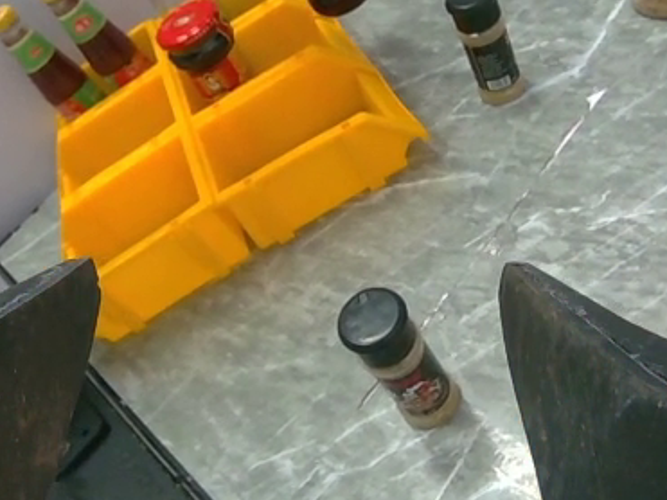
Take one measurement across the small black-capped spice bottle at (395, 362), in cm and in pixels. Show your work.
True span ≈ 3.4 cm
Edges: (377, 378), (422, 340)
Apparent span = √((422 - 377)² + (378 - 340)²) = 59 px
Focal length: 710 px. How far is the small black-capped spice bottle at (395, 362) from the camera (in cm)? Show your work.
Distance from the camera = focal length · true span / apparent span = 710 · 3.4 / 59 = 40.9 cm
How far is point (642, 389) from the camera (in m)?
0.082
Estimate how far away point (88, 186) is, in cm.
64.6
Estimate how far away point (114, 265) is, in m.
0.559
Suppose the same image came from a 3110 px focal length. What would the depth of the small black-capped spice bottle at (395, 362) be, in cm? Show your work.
Distance from the camera = focal length · true span / apparent span = 3110 · 3.4 / 59 = 179.2 cm
